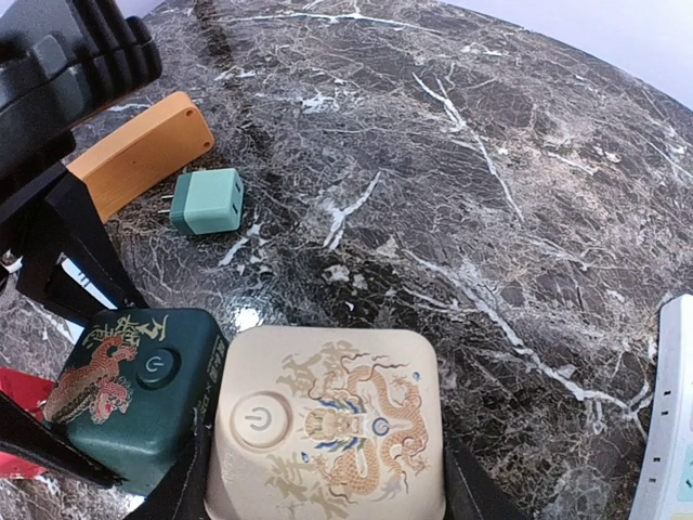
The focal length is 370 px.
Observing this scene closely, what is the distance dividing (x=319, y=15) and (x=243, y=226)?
0.29 meters

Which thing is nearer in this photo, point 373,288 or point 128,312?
point 128,312

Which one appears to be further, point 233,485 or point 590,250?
point 590,250

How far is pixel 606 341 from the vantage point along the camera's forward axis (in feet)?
0.63

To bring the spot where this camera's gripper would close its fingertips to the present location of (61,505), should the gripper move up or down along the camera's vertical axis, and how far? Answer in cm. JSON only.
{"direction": "down", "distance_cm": 12.1}

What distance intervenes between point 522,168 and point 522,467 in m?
0.21

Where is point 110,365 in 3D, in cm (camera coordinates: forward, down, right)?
(10.0, 3.3, -7.1)

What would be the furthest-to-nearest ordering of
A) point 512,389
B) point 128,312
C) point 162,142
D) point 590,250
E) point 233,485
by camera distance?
point 162,142 → point 590,250 → point 512,389 → point 128,312 → point 233,485

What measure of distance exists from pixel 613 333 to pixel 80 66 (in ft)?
0.91

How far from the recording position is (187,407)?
0.09m

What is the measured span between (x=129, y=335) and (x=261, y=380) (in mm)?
55

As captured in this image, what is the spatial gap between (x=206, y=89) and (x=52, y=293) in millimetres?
275

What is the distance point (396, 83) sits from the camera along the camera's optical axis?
0.989 feet

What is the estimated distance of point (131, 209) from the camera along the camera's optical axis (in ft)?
0.89

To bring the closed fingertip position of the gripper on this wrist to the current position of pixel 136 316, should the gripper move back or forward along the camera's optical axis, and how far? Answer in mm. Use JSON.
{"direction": "forward", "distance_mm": 22}

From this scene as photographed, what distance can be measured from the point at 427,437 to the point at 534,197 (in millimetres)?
221

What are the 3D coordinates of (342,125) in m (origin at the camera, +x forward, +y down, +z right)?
(0.284, -0.108, 0.005)

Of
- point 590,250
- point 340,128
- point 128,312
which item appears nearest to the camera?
point 128,312

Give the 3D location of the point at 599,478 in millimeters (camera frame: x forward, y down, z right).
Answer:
(157, 130, 157)

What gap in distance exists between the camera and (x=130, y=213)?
0.27 metres

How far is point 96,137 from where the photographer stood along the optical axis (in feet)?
1.06

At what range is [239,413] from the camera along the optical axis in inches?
3.20

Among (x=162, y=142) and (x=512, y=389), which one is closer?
(x=512, y=389)

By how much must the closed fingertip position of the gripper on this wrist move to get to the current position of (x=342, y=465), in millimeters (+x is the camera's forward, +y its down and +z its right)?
(-20, -7, 1)

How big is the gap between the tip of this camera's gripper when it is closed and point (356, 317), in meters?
0.12

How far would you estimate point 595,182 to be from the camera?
0.792 feet

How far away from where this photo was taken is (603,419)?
172mm
